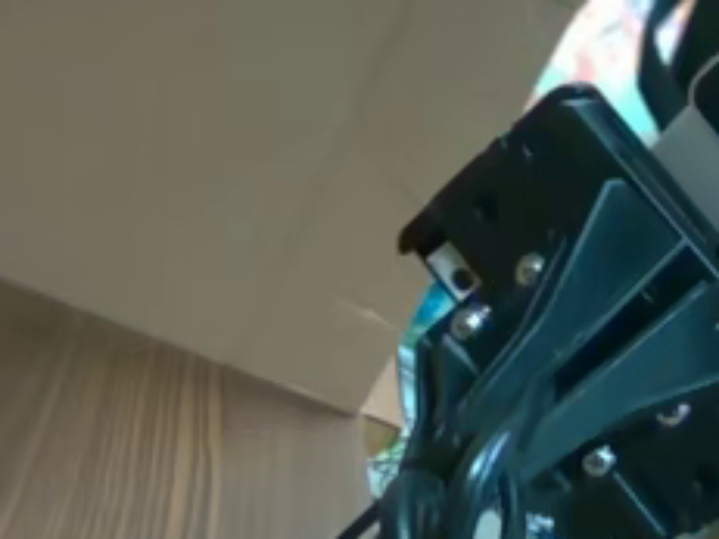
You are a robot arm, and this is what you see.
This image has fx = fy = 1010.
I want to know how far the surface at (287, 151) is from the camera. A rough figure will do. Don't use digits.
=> eighty-eight centimetres
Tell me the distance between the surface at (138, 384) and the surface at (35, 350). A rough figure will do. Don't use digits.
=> nine centimetres
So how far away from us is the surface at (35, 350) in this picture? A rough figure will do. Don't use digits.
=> eighty-five centimetres
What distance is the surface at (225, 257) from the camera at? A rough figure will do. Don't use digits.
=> ninety-two centimetres
